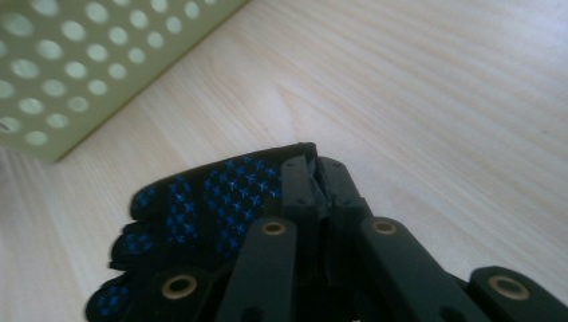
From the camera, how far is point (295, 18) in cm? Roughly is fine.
The depth of point (295, 18) is 19cm.
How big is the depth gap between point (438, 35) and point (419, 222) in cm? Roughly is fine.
Taking point (419, 222) as the reference, point (438, 35) is farther away by 3cm.
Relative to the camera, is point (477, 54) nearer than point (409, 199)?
no
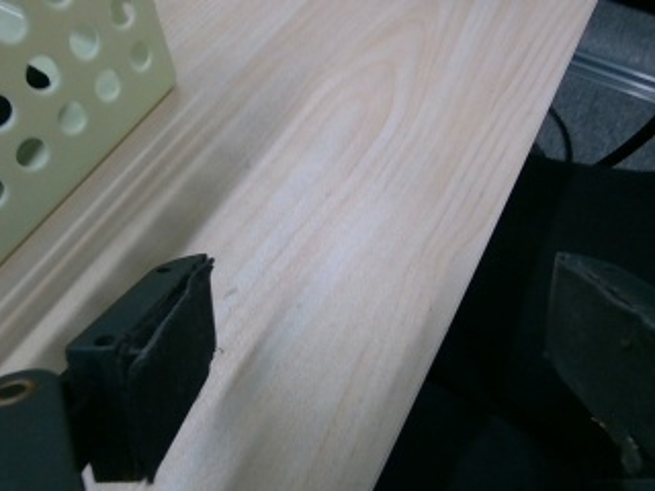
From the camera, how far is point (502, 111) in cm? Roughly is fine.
The depth of point (502, 111) is 16cm.
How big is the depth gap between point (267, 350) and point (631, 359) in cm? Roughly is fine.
Taking point (631, 359) as the reference, point (267, 350) is farther away by 5cm.
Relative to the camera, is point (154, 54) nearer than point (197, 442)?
no
